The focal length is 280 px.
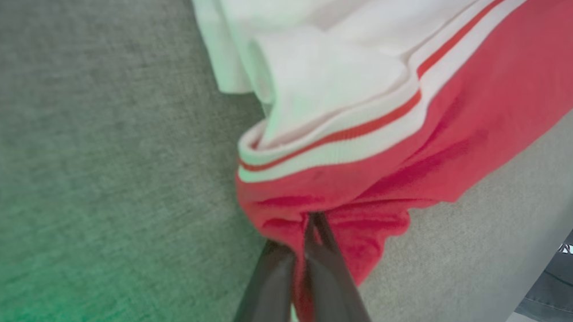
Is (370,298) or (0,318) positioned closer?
(0,318)

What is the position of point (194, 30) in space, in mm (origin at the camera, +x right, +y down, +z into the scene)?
(-22, -32, 72)

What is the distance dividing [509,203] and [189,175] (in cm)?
19.9

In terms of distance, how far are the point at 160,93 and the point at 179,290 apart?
0.050m

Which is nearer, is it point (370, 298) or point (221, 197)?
point (221, 197)

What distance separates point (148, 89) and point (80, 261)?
42 millimetres

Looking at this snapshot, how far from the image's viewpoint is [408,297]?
0.124m

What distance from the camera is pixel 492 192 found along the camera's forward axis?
0.156 m

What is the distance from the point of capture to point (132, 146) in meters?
0.066

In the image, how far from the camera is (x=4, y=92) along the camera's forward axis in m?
0.056

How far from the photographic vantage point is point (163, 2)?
6.8 cm

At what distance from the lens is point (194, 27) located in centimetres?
7.2

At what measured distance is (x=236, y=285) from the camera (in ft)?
0.263

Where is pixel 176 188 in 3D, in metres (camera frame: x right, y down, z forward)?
(-0.027, 0.007, 0.071)

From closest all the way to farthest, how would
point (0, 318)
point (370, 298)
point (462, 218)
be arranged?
point (0, 318) → point (370, 298) → point (462, 218)

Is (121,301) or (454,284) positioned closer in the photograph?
(121,301)

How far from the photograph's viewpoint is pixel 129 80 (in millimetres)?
65

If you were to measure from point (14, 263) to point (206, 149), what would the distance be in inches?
1.81

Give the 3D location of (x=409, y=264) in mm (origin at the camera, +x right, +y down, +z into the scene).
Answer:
(57, 48, 122)

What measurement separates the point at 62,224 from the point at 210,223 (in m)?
0.031

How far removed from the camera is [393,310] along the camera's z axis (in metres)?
0.119

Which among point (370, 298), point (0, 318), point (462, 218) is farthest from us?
point (462, 218)
